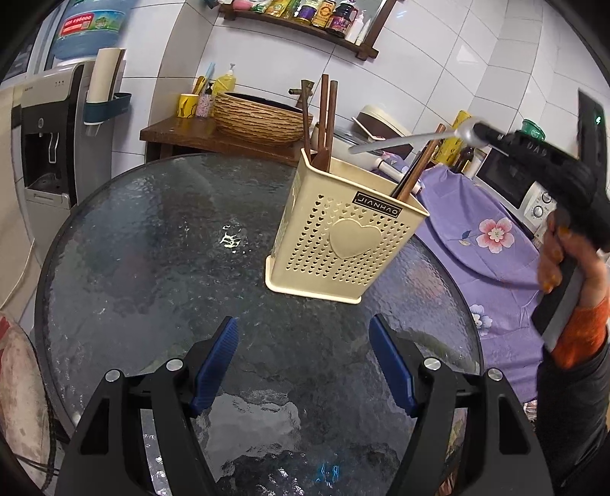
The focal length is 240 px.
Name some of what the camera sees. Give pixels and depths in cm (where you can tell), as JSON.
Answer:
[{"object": "silver utensil", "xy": [404, 140]}, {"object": "cream utensil holder", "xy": [345, 233], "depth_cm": 23.0}, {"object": "glass table", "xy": [152, 248]}]

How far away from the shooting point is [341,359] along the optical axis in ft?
0.79

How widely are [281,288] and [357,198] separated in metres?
0.14

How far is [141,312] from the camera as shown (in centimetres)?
18.9

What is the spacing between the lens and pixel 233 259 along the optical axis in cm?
29.8

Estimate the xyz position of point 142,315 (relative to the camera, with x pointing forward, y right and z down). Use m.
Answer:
(0.188, -0.163, 0.059)

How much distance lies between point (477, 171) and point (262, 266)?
1.16m

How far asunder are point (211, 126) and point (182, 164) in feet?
1.41

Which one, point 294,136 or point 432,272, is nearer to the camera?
point 432,272

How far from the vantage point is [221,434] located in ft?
0.46

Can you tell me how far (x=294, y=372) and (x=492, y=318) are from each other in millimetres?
708

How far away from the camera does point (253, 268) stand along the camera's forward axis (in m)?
0.30

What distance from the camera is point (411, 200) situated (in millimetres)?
257

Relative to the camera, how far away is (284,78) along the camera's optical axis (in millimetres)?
877

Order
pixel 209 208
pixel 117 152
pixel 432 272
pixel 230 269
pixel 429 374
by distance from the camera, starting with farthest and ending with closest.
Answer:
pixel 117 152
pixel 432 272
pixel 209 208
pixel 230 269
pixel 429 374

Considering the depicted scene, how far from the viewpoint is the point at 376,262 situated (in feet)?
0.87

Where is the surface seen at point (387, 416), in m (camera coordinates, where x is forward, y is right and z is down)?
(0.199, 0.090, 0.173)

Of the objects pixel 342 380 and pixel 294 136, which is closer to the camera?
pixel 342 380
